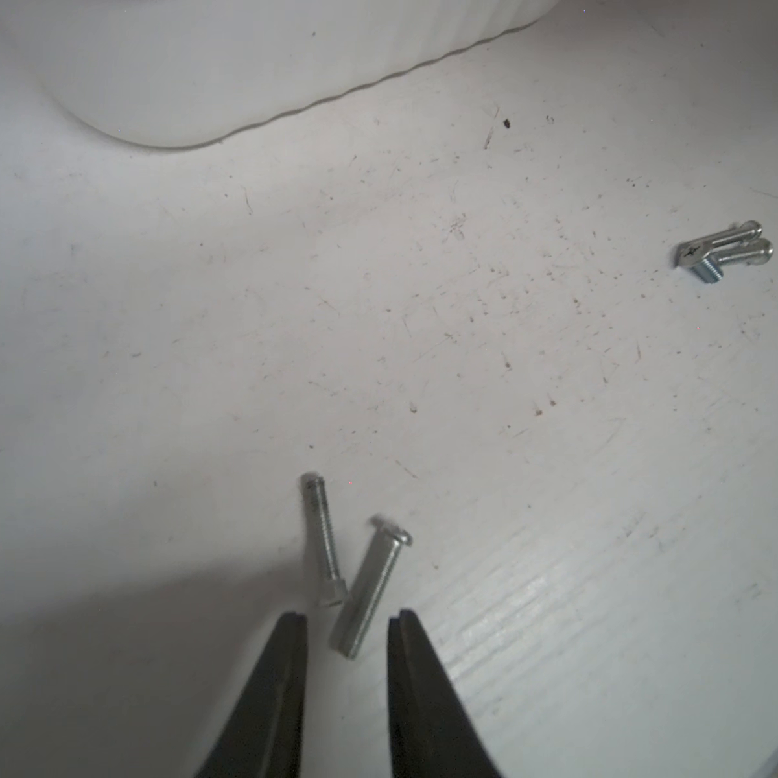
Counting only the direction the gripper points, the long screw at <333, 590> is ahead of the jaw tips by 1.9 cm.
